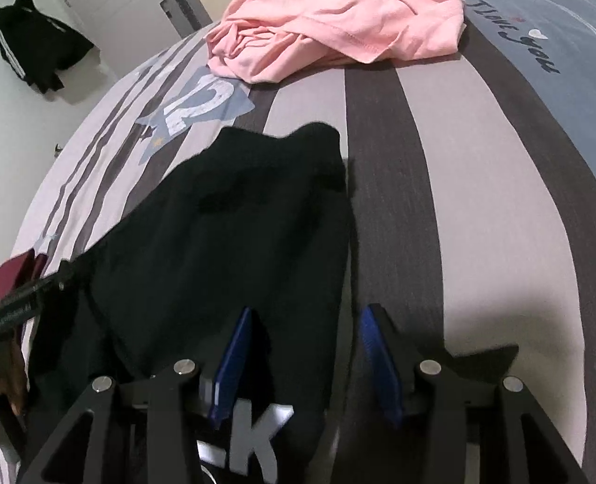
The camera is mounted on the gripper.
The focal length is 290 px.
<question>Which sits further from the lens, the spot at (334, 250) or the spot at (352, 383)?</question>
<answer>The spot at (334, 250)</answer>
